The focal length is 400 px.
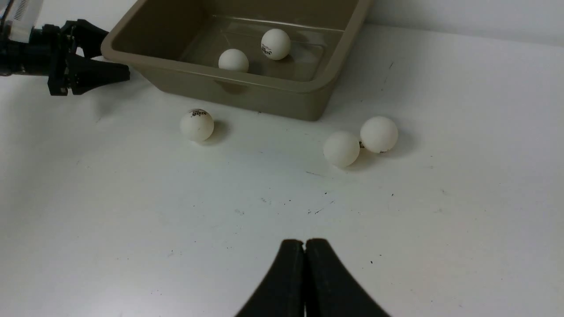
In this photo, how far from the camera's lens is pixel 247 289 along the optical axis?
390 mm

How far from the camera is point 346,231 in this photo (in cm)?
40.6

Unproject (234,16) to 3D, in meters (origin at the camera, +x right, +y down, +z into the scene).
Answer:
(-0.088, -0.232, 0.622)

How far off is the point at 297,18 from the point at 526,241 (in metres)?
0.409

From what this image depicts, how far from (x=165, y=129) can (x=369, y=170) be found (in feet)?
0.890

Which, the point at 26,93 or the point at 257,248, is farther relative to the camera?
the point at 26,93

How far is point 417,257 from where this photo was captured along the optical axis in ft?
1.242

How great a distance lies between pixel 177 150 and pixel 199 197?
0.268 ft

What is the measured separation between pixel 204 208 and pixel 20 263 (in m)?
0.220

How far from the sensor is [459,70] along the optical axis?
49.5cm

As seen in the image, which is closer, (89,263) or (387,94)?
(89,263)

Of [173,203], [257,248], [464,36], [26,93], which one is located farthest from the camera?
[26,93]

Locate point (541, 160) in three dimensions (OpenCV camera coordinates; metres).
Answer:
(0.257, -0.005, 0.411)

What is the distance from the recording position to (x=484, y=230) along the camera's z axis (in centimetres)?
38.2

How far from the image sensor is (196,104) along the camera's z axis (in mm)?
545

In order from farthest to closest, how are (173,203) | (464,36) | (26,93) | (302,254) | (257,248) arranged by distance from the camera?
(26,93)
(464,36)
(173,203)
(257,248)
(302,254)

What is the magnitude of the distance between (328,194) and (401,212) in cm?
7.8

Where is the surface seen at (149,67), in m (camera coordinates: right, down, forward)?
(-0.164, -0.115, 0.467)

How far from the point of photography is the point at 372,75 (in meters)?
0.516

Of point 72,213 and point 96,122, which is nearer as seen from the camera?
point 72,213

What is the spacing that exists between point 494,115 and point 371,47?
0.184m

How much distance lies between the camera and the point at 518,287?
0.349 metres

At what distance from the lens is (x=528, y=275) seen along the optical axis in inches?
13.88
